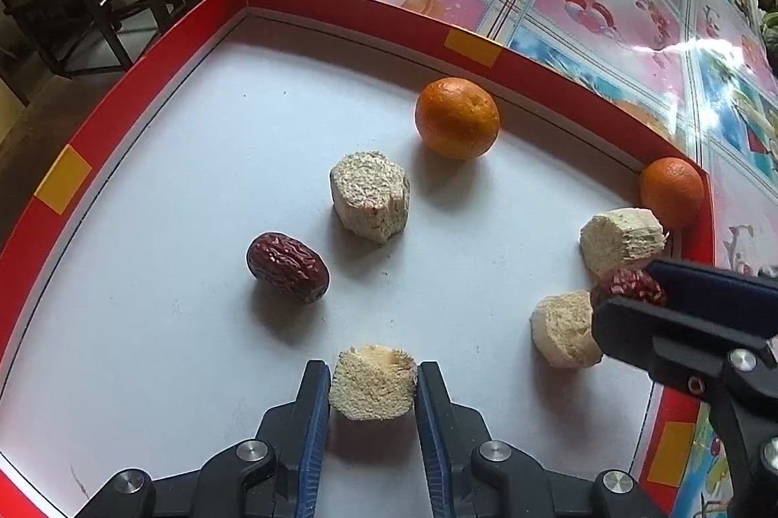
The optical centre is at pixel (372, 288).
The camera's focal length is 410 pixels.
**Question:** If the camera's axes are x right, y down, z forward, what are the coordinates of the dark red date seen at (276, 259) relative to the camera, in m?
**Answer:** (-0.029, -0.006, 0.125)

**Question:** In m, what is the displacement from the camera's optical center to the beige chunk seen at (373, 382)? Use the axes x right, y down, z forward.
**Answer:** (0.001, 0.030, 0.117)

